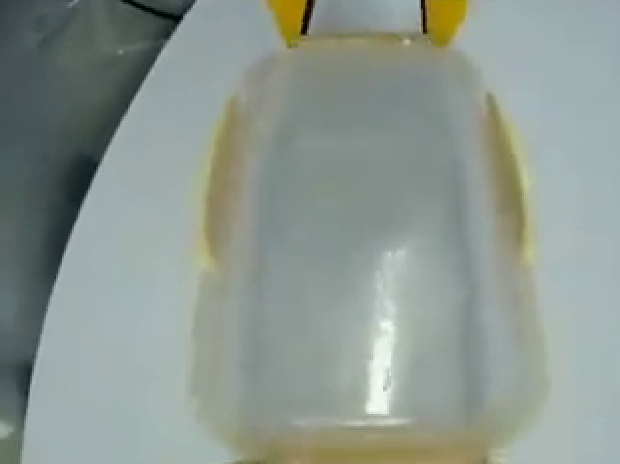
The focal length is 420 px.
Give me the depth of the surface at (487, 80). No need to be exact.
Approximately 0.26 m.
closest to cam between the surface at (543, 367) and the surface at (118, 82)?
The surface at (543, 367).
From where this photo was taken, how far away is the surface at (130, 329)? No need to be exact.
Approximately 0.21 m.
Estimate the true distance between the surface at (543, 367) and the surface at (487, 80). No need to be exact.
Approximately 0.20 m.
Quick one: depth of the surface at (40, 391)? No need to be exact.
Approximately 0.20 m.
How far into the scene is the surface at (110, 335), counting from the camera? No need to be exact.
Approximately 0.21 m.
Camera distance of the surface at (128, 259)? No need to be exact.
Approximately 0.23 m.
